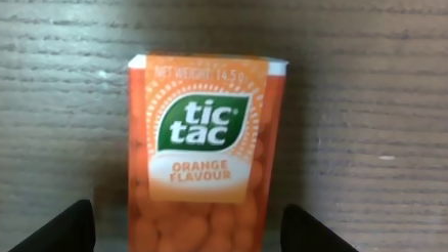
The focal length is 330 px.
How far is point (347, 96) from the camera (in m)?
0.096
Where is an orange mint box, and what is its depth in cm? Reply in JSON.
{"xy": [205, 98], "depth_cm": 7.7}
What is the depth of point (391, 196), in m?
0.104
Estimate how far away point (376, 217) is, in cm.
10.6
